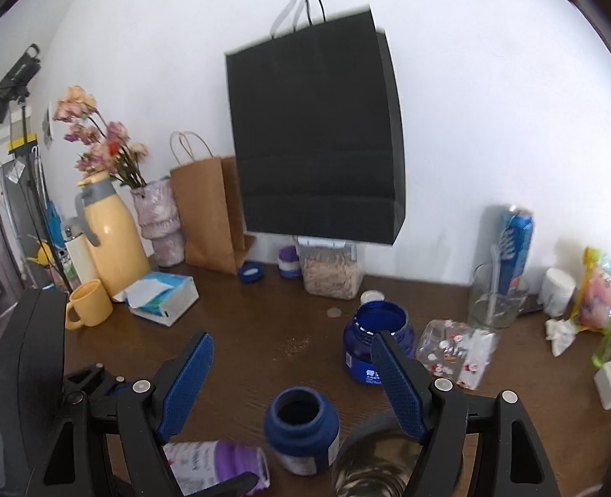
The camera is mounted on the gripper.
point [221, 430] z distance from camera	22.5 cm
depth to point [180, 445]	15.7 cm
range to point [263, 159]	36.7 cm
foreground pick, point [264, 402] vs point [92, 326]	point [264, 402]
